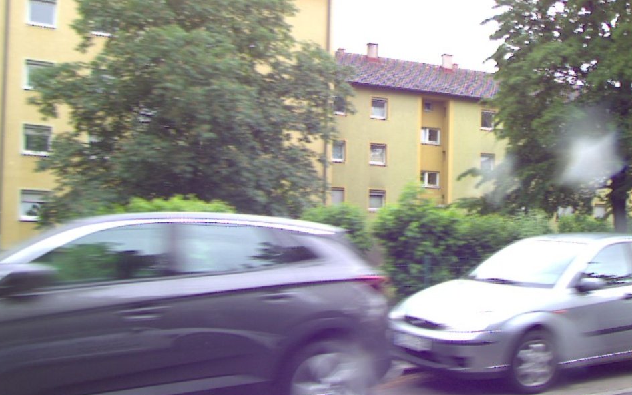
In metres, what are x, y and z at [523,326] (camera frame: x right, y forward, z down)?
(1.94, 5.97, 1.16)

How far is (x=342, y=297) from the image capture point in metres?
4.81

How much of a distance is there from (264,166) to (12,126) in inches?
621

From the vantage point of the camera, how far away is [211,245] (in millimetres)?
5902

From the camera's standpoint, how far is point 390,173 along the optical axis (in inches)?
1599

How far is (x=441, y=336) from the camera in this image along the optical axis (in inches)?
238

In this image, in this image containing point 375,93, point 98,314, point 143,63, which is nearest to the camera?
point 98,314

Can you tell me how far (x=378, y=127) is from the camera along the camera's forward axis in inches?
1599

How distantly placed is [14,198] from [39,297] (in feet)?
91.8

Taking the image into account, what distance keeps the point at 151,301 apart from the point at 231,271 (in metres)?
0.57

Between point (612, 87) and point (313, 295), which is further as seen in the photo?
point (612, 87)

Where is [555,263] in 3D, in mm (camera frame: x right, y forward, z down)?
(2911, 7746, 770)

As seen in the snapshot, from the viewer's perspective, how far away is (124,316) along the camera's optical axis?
13.4 feet

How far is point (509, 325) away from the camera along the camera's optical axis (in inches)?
231

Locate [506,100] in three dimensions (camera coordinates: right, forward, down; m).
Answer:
(6.81, 23.16, -3.33)

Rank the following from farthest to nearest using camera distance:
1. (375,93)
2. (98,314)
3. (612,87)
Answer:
(375,93)
(612,87)
(98,314)

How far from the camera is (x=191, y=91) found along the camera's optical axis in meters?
17.1

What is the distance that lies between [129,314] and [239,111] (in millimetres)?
12871

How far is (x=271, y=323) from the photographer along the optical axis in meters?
4.59

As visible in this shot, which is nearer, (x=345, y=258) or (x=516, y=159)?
(x=345, y=258)

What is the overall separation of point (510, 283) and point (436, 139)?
3732cm

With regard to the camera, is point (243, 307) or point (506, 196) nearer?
point (243, 307)

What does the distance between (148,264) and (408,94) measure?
38.2m
